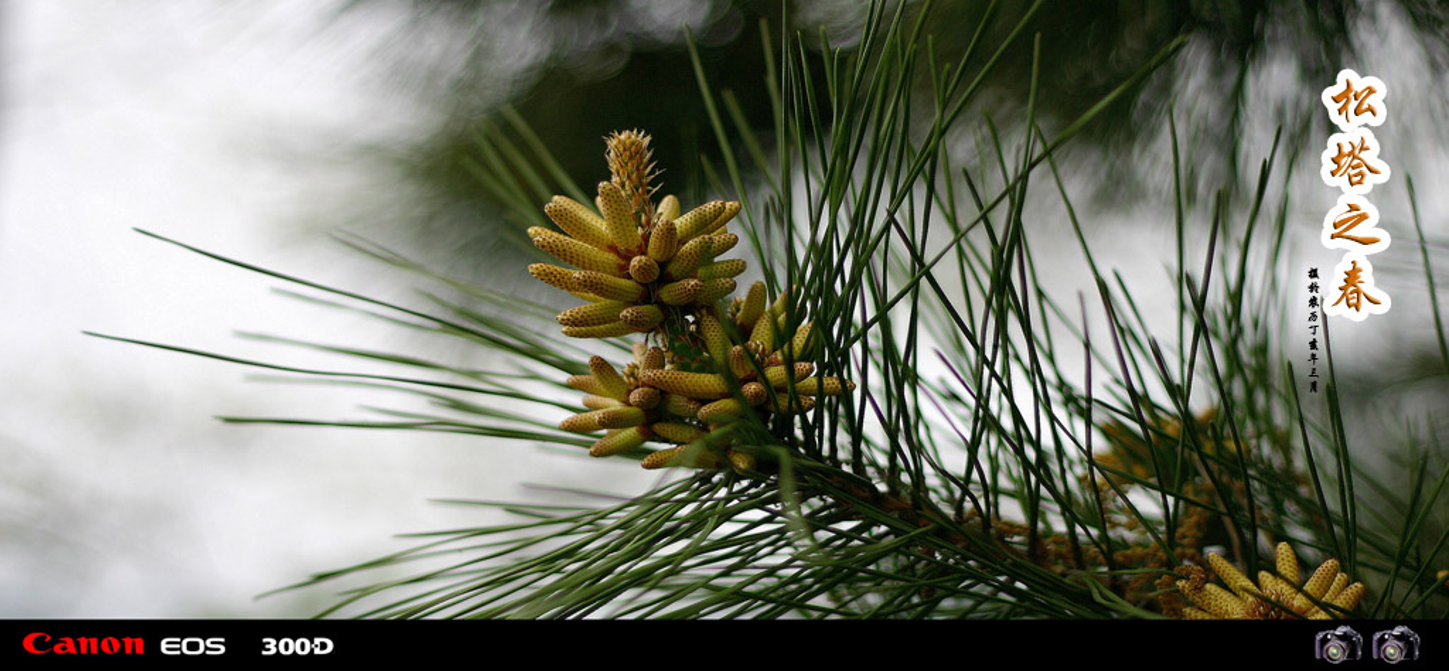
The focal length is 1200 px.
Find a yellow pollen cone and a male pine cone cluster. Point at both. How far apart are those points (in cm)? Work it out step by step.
Yellow pollen cone: at (578, 252), depth ≈ 20.3 cm
Male pine cone cluster: at (677, 316), depth ≈ 21.1 cm
Offset across the image ≈ 2.0 cm
Depth offset = 21.1 - 20.3 = 0.8 cm
Straight-line distance = √(offset across the image² + depth offset²) = √(2.0² + 0.8²) = 2.2 cm
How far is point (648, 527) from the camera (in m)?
0.201
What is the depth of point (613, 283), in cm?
20.2
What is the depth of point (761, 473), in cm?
20.8
